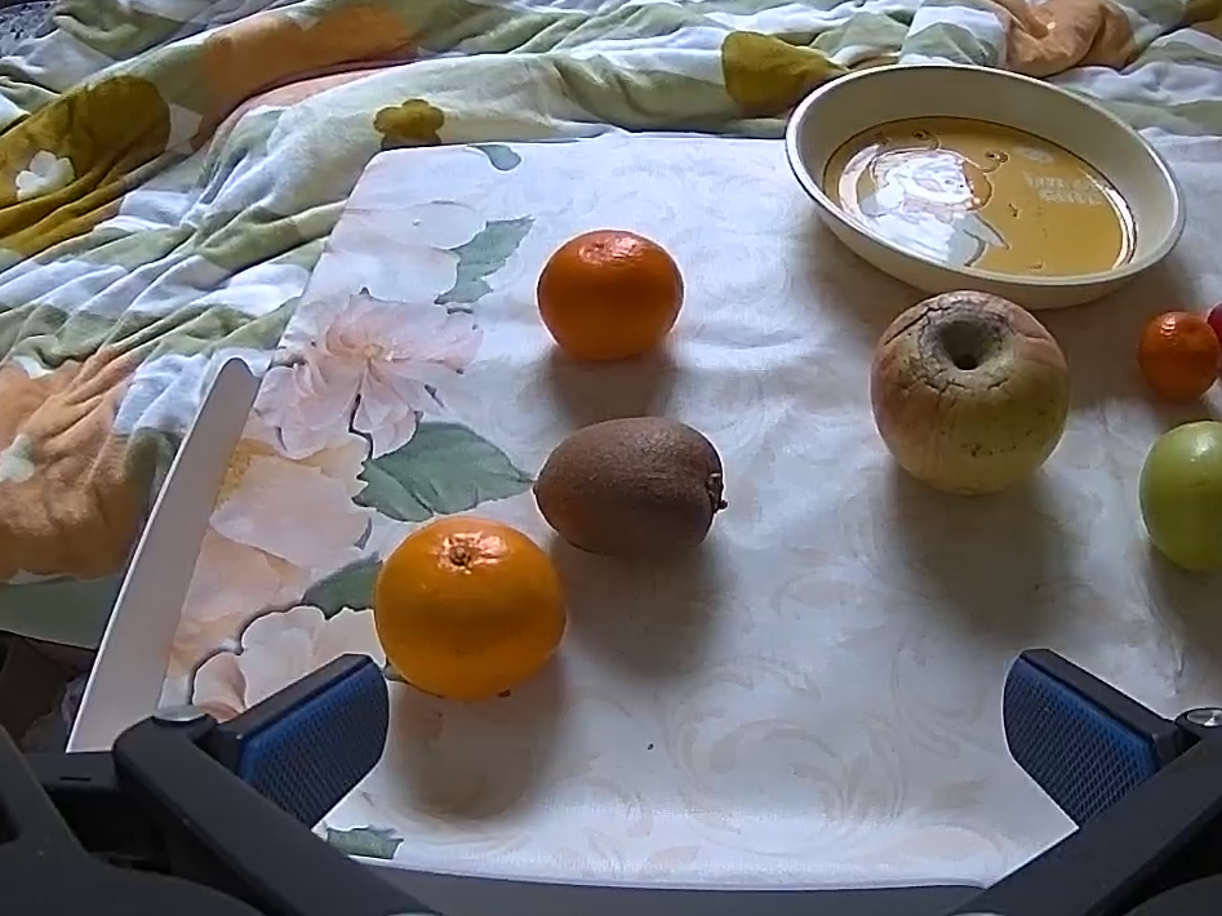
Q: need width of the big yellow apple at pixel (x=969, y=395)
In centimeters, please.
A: 7 centimeters
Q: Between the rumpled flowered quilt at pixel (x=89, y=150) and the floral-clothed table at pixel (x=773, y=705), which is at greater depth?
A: the rumpled flowered quilt
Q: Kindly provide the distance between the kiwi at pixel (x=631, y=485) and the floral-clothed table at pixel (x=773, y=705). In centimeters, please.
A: 8 centimeters
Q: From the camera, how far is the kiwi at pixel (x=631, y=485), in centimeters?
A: 30 centimeters
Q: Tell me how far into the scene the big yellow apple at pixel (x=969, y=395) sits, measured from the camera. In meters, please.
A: 0.30 meters
